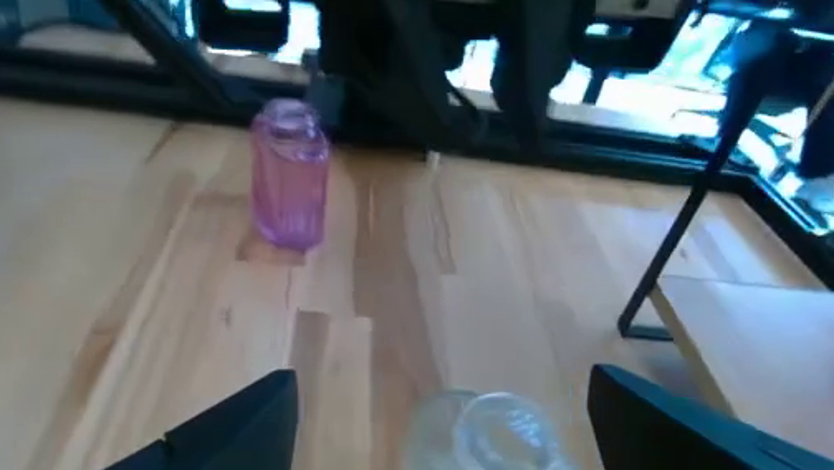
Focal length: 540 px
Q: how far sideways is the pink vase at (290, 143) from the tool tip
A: About 7 centimetres to the left.
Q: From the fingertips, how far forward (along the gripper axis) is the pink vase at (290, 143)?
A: The pink vase at (290, 143) is 24 centimetres ahead.
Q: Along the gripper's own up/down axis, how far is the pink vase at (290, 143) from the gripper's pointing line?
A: That's 3 centimetres up, gripper frame.
